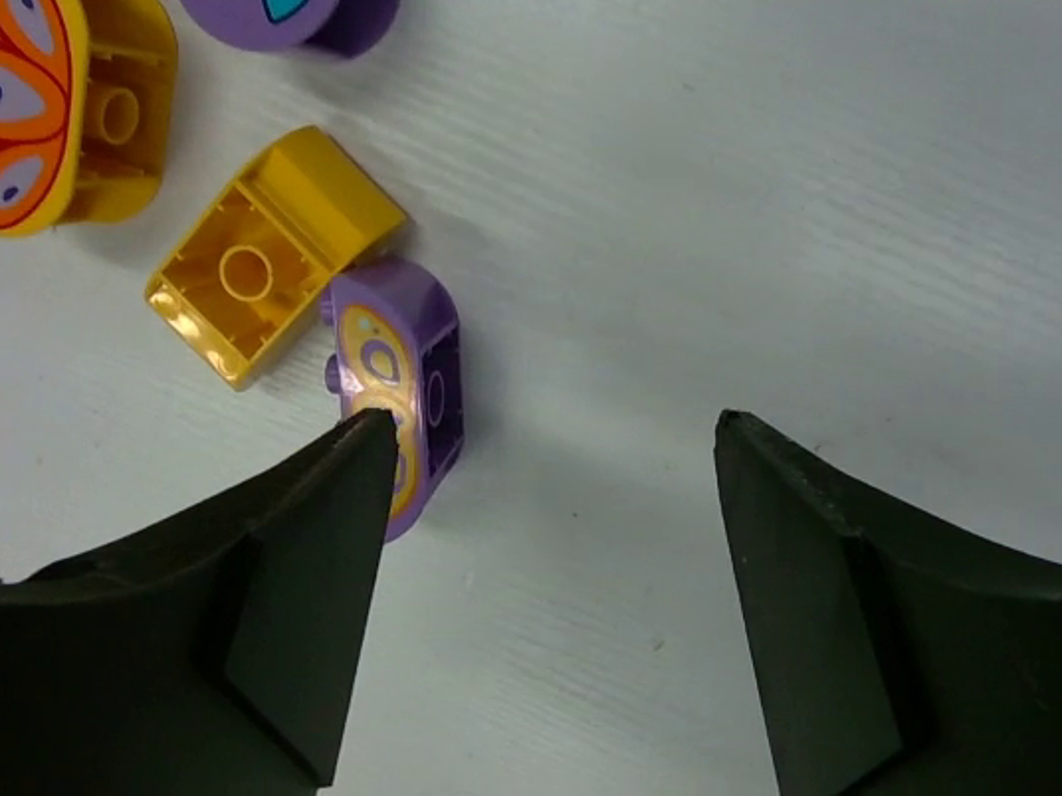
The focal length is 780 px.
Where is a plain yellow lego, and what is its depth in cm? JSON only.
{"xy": [302, 212], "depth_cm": 17.4}
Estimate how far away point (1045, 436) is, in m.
0.179
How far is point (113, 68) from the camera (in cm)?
17.8
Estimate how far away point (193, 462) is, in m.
0.214
